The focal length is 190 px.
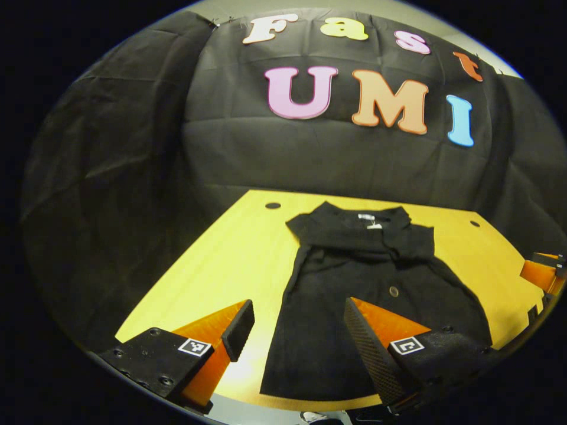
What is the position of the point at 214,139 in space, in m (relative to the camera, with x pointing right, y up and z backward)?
(-0.318, 0.374, -0.752)

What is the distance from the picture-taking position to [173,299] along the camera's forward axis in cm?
24.4

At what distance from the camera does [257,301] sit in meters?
0.262

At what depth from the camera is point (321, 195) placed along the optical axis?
31.25 inches

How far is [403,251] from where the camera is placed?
29.1 cm

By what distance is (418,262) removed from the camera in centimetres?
29.1

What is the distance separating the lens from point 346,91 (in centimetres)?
56.0

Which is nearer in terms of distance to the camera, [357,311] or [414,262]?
[357,311]

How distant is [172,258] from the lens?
75.5cm

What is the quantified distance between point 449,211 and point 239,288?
0.885 metres

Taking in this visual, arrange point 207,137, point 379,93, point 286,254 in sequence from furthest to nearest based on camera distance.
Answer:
1. point 207,137
2. point 379,93
3. point 286,254

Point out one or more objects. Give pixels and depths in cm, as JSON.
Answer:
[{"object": "black collared garment", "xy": [369, 277], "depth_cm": 28.7}, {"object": "yellow table", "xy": [227, 265], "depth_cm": 33.4}]

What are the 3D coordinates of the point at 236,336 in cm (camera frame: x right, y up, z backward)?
(-3.0, -8.4, -8.7)

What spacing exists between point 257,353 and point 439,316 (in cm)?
28.5

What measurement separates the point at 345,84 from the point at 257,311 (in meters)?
0.850

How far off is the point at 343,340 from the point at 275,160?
2.410ft

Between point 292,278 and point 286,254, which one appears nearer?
point 292,278

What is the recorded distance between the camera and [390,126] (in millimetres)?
578
